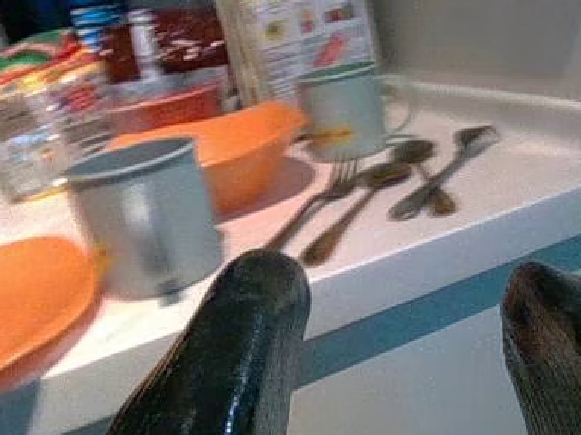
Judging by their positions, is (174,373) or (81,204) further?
(81,204)

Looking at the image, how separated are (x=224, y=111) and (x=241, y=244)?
0.264m

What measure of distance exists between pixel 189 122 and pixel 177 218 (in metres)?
0.269

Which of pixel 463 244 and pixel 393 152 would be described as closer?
pixel 463 244

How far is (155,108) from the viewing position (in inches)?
24.21

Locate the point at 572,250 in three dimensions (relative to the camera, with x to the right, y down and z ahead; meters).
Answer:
(0.198, 0.023, 0.418)

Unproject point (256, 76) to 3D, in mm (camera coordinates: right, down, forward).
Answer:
(-36, -151, 679)

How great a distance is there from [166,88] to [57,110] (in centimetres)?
11.7

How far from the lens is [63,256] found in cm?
42.9

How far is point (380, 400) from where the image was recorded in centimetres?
40.7

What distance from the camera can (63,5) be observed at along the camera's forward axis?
867mm

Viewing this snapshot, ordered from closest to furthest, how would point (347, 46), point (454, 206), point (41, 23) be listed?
1. point (454, 206)
2. point (347, 46)
3. point (41, 23)

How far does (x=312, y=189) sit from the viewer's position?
0.519 m

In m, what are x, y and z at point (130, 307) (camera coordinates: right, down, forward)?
(-0.092, 0.053, 0.369)

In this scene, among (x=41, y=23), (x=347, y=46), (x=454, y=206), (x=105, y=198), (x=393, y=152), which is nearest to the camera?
(x=105, y=198)

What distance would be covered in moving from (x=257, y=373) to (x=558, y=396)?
39 millimetres

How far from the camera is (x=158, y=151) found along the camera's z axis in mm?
412

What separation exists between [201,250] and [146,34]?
0.407 metres

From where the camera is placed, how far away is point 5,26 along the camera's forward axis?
2.831 feet

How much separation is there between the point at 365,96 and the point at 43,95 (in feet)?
1.163

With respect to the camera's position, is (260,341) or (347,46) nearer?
(260,341)

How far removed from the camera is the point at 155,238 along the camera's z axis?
1.191 feet

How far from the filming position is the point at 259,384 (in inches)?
2.64
